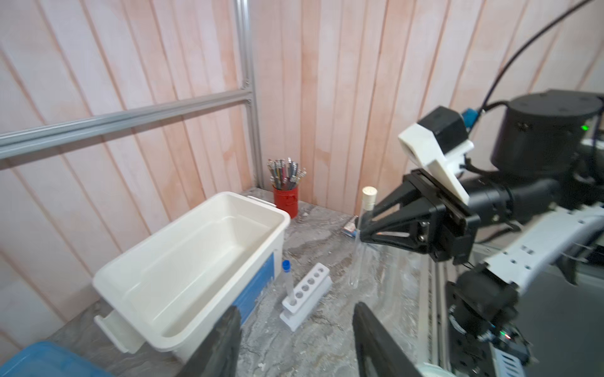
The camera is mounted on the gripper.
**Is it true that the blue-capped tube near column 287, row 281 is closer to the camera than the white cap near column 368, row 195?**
no

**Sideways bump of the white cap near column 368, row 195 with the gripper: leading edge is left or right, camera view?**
right

